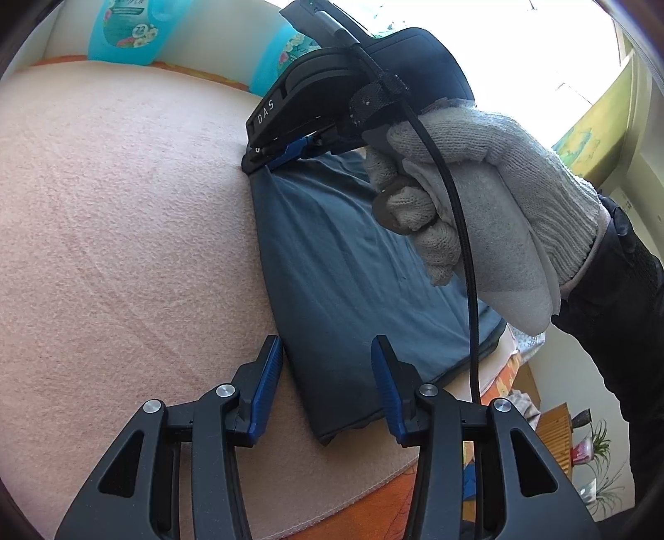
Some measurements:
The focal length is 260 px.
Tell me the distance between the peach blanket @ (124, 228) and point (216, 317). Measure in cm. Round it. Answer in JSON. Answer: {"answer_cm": 7}
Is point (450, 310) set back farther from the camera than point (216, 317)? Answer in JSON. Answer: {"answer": true}
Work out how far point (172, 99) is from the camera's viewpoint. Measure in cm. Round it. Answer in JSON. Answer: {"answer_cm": 20}
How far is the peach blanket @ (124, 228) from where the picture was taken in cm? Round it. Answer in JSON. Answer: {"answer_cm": 10}
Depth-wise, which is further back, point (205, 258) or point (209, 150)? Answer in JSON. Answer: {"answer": "point (209, 150)"}
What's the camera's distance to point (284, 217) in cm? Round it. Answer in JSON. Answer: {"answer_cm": 17}
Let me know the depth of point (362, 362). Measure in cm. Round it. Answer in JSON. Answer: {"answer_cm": 13}
